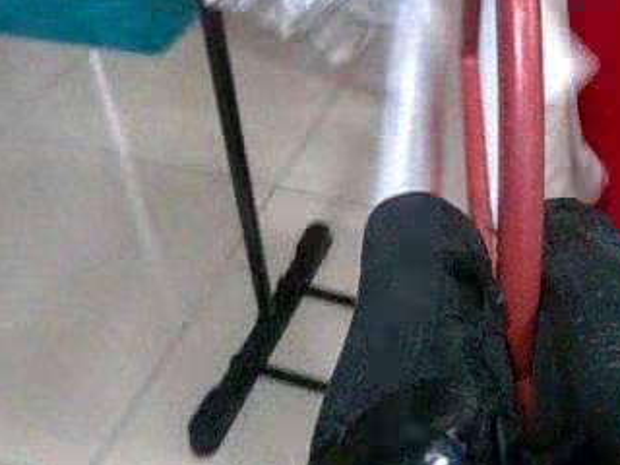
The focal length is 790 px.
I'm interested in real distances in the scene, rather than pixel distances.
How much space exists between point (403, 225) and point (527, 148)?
0.049ft

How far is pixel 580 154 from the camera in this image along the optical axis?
19.86 inches

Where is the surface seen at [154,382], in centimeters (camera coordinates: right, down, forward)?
(-17.7, 17.4, 96.9)

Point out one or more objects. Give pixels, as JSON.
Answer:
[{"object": "red hanger", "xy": [516, 92]}]

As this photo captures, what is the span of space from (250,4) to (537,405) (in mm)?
471

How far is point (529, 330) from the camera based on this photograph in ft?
0.24

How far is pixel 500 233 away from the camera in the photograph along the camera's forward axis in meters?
0.08

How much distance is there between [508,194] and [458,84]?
0.08 metres

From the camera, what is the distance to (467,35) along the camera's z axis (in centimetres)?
14.7

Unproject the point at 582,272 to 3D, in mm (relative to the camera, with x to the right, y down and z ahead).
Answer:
(25, 4, 70)

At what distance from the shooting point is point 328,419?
0.07m

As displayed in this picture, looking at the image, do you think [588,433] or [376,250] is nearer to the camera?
[588,433]

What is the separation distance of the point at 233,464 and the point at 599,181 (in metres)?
0.55

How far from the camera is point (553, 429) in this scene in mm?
62

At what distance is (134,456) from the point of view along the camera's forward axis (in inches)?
36.06

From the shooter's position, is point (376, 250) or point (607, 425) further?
point (376, 250)

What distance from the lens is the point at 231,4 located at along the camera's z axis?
1.669ft
